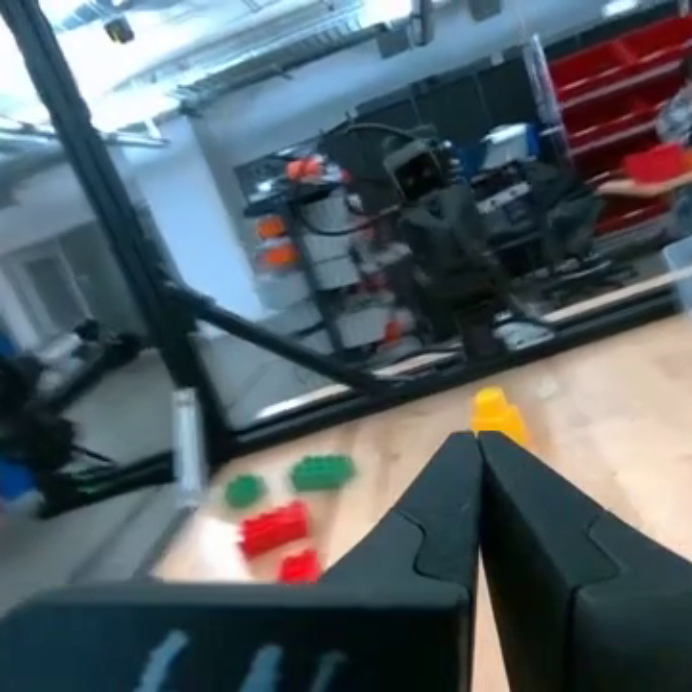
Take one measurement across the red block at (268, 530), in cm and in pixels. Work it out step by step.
Actual span ≈ 5.9 cm
Endpoints: (240, 541), (305, 518)
Span in pixels = √((305 - 240)² + (541 - 518)²) = 69 px
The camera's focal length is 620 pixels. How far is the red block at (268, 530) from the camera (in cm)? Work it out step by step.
Distance = focal length × actual span / span in pixels = 620 × 5.9 / 69 = 53.0 cm
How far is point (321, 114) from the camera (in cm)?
423.0
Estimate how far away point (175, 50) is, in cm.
373.9
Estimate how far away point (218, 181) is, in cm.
439.2
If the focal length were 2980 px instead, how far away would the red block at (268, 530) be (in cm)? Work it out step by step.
Distance = focal length × actual span / span in pixels = 2980 × 5.9 / 69 = 254.8 cm
